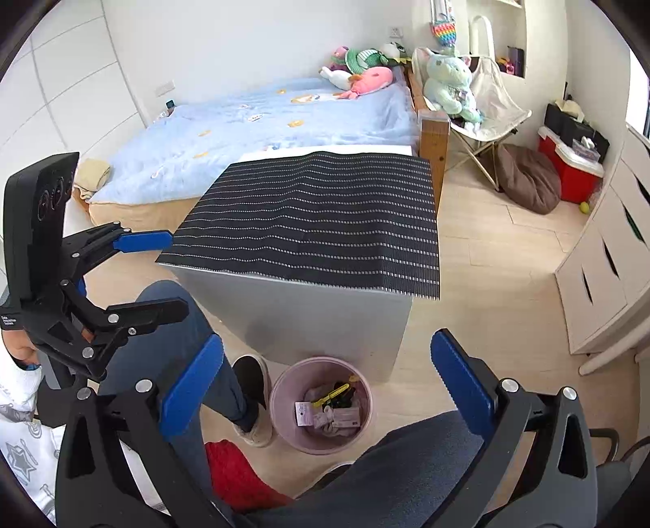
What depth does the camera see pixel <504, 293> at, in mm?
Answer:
~707 mm.
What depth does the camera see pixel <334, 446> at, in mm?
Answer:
~457 mm.
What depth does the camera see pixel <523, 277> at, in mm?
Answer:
~723 mm.
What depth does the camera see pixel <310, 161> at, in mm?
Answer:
~444 mm.
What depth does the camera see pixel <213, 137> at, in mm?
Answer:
~925 mm.
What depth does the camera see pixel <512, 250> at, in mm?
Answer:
~804 mm.
